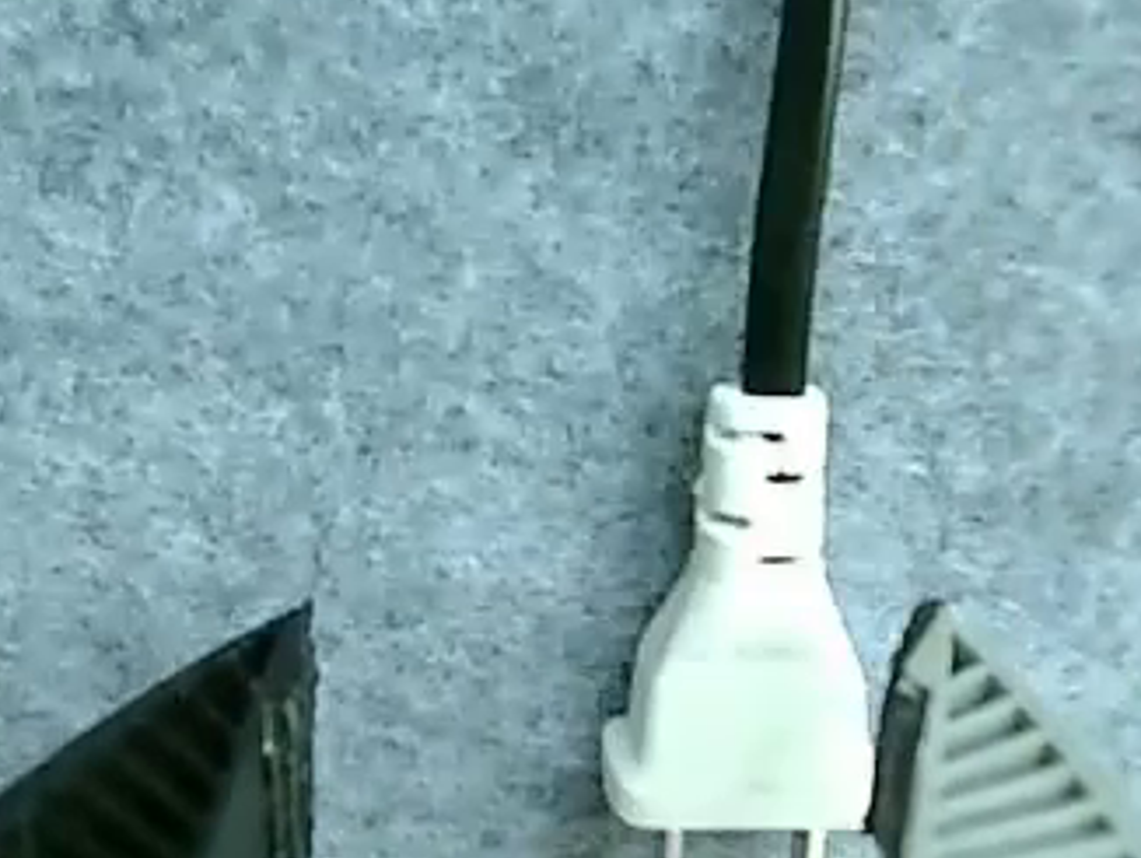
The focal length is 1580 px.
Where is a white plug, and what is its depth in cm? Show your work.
Location: (743, 733)
Edges: (638, 657), (858, 667)
Apparent size = √((858 - 638)² + (667 - 657)²) = 220 px
Physical size ≈ 1.8 cm
Depth = focal length · physical size / apparent size = 1580 · 1.8 / 220 = 12.9 cm
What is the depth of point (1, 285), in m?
0.136
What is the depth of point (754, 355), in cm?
13.1
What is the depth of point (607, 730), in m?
0.144
